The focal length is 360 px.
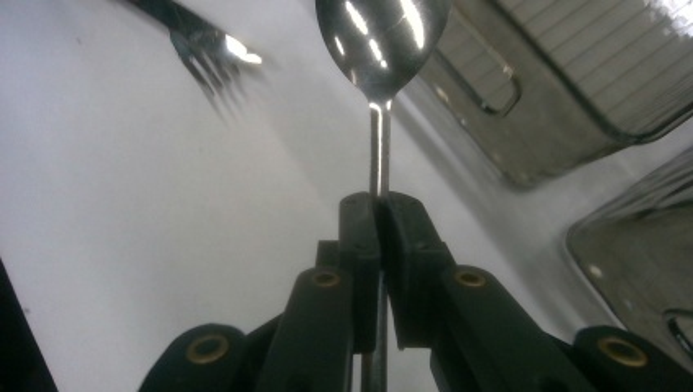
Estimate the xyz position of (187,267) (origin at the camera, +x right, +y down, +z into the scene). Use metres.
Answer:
(-0.080, 0.036, 0.180)

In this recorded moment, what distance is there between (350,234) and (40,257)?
193 mm

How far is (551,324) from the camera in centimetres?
16.1

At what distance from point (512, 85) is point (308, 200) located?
0.10 metres

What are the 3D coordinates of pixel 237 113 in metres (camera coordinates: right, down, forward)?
(-0.058, -0.045, 0.192)

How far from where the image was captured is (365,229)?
0.285ft

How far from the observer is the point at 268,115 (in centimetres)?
19.0

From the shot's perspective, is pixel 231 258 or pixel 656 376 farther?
pixel 231 258

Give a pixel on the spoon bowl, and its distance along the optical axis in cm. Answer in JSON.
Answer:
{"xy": [381, 38], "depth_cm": 9.1}

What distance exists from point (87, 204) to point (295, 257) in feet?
0.39

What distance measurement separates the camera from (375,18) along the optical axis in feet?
0.30

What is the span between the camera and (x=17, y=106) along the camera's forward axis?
8.02 inches

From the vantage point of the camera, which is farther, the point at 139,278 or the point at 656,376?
the point at 139,278

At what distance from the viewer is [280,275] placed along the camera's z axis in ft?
0.57

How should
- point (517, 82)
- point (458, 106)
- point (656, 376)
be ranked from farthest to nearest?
point (458, 106) > point (517, 82) > point (656, 376)

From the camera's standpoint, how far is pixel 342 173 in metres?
0.18

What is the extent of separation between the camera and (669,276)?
0.372 ft
